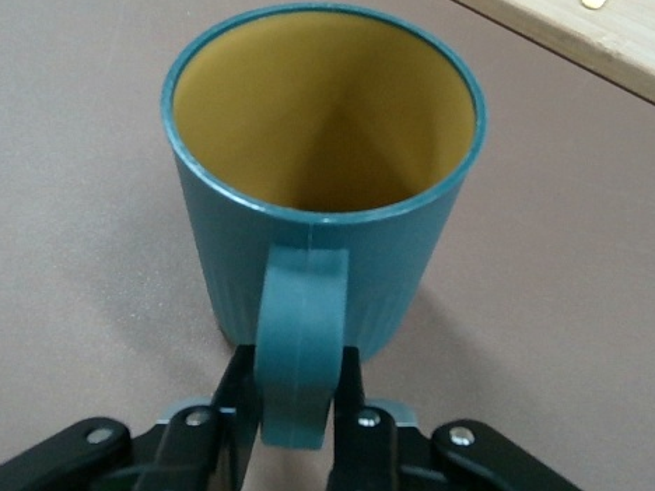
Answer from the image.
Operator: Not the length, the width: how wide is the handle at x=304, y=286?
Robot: 1.7 cm
